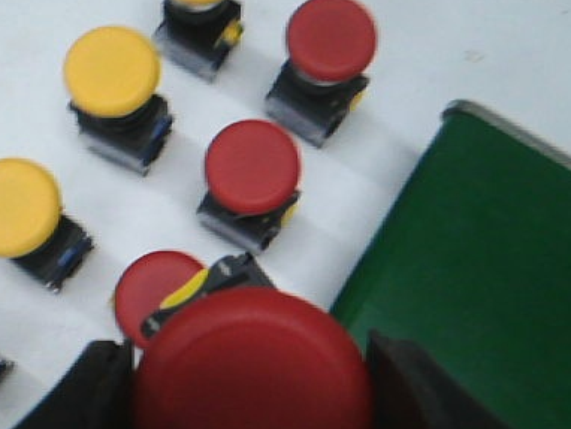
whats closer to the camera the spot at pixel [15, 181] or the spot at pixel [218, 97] The spot at pixel [15, 181].
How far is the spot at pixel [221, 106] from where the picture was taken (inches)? 14.7 inches.
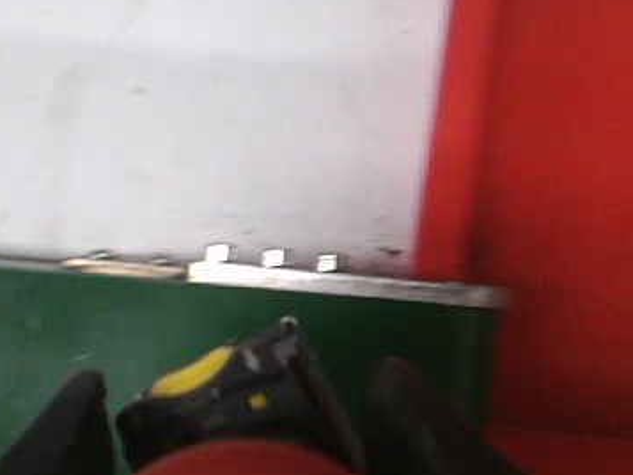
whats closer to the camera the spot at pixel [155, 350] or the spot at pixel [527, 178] The spot at pixel [155, 350].
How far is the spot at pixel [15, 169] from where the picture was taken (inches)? 10.8 inches.
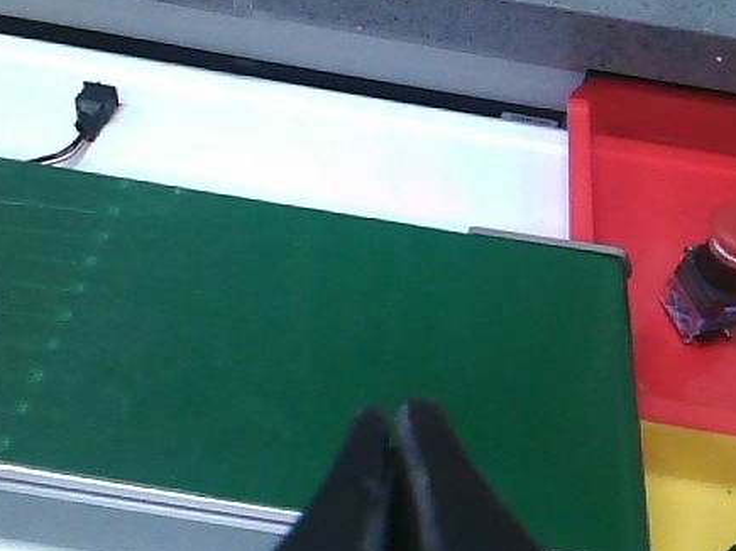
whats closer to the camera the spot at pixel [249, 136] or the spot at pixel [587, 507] The spot at pixel [587, 507].
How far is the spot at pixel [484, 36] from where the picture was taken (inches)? 19.3 inches.
